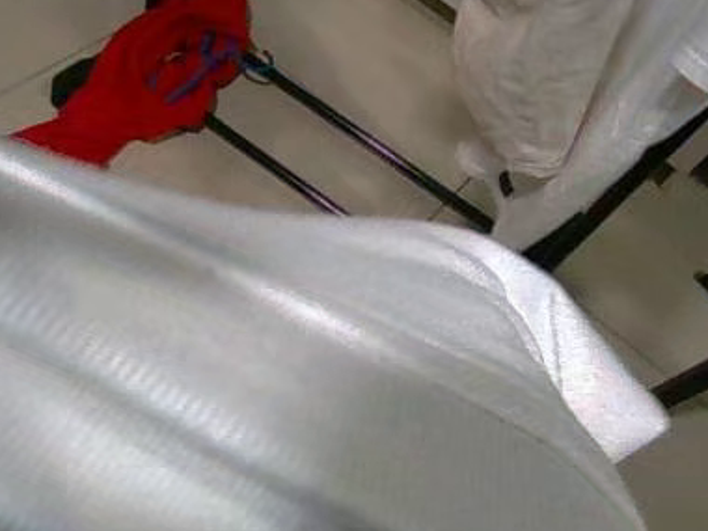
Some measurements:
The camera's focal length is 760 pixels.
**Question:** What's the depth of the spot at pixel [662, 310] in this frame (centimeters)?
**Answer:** 102 cm

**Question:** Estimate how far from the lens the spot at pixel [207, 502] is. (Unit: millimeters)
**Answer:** 72 mm

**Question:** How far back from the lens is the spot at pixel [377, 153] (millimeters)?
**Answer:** 1017 mm

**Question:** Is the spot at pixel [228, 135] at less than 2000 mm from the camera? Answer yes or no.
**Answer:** yes

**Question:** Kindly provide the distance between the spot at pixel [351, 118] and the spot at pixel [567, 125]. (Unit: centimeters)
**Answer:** 43 cm

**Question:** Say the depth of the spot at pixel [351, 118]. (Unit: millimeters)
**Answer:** 1034 mm

